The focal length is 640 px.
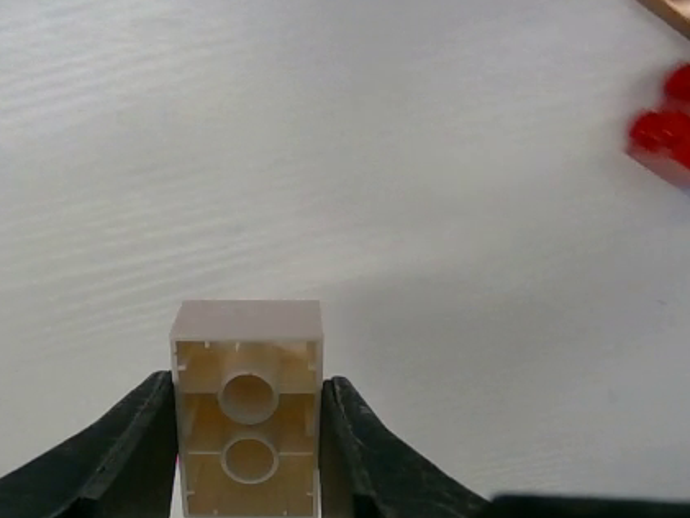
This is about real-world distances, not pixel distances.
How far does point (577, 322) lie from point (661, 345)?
3.0 centimetres

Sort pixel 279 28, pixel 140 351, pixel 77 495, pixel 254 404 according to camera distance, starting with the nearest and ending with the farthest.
pixel 77 495 < pixel 254 404 < pixel 279 28 < pixel 140 351

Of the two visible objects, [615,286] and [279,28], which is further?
[615,286]

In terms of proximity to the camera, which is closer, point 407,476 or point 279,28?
point 407,476

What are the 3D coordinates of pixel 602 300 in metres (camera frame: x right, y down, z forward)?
(0.085, 0.014, 0.224)

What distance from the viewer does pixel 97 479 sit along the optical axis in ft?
0.265

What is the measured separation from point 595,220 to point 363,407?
130mm

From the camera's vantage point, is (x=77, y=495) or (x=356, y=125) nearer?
(x=77, y=495)

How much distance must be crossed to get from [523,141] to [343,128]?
56 millimetres

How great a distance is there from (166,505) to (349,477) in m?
0.056

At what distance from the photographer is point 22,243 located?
0.213 metres

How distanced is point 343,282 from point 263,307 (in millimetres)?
77

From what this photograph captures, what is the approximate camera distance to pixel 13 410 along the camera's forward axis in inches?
8.91

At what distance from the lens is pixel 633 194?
0.711 ft

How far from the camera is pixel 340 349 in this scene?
0.225 meters

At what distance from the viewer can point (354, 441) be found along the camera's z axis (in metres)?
0.100

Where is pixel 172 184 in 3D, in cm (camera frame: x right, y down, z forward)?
(-5.7, -2.5, 21.1)

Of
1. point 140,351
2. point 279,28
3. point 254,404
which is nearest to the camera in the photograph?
point 254,404

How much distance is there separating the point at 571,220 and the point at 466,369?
60 mm

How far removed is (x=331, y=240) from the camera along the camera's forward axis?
21.7 cm

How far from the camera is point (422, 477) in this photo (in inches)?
3.40

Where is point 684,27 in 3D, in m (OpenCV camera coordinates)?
(0.097, -0.066, 0.202)

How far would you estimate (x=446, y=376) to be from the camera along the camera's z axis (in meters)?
0.228
